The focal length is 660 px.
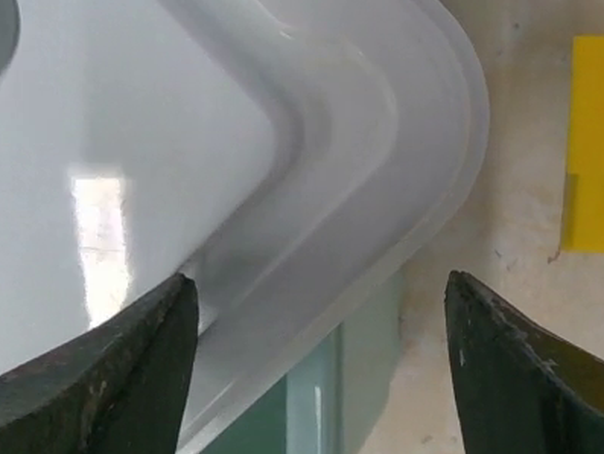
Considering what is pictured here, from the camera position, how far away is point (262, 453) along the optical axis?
17.1 cm

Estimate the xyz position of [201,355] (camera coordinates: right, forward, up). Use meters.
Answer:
(-0.021, 0.143, -0.027)

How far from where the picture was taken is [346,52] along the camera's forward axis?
0.441 feet

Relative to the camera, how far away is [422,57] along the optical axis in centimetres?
12.7

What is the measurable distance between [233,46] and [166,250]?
2.04 inches

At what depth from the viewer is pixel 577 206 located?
10.06 inches

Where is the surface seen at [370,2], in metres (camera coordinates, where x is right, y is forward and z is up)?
(0.014, 0.129, 0.045)

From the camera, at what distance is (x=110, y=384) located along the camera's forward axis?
0.306 ft

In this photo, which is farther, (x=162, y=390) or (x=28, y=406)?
(x=162, y=390)

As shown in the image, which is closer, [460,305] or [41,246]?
[460,305]

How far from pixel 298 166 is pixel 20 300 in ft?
0.29

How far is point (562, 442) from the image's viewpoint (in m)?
0.08

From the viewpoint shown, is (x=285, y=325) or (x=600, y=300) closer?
(x=285, y=325)

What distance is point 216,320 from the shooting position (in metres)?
0.14

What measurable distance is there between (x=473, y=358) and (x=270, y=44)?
7.9 cm

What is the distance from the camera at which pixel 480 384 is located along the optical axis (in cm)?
11.5

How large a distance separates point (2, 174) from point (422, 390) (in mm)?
208

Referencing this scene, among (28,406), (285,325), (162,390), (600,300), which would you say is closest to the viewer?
(28,406)

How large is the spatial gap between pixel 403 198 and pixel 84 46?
9.1cm

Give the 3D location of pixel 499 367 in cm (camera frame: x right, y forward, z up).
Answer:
(3.1, 10.2, -2.2)

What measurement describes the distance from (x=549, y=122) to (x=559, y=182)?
0.03 m

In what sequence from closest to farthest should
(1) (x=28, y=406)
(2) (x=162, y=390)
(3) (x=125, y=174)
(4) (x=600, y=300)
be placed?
(1) (x=28, y=406) → (2) (x=162, y=390) → (3) (x=125, y=174) → (4) (x=600, y=300)

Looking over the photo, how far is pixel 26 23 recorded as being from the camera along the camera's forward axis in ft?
0.56
